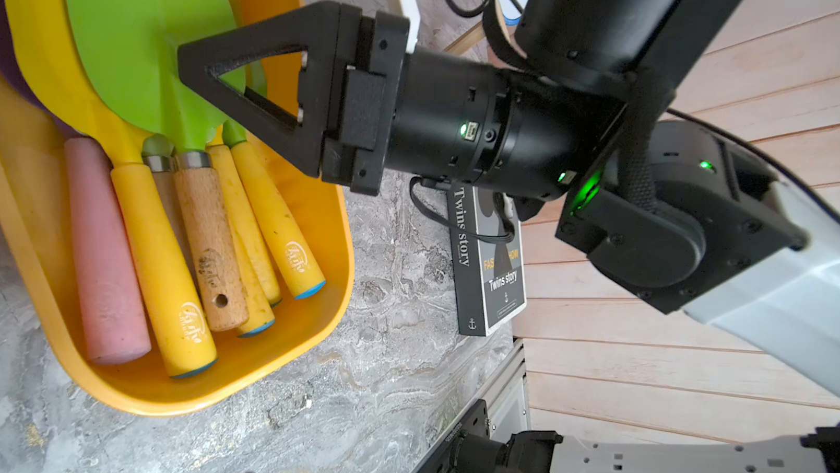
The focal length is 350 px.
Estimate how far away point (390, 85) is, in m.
0.13
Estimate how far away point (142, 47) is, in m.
0.16
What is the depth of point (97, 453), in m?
0.19
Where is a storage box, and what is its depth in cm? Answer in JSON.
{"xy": [16, 143], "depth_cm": 15.7}
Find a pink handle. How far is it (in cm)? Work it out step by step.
Location: (117, 337)
Edge pixels: (86, 138), (121, 363)
Apparent size = sqrt((121 - 86)**2 + (363 - 138)**2) = 228 px
Physical size ~ 9.8 cm
Depth = focal length * physical size / apparent size = 350 * 9.8 / 228 = 15.0 cm
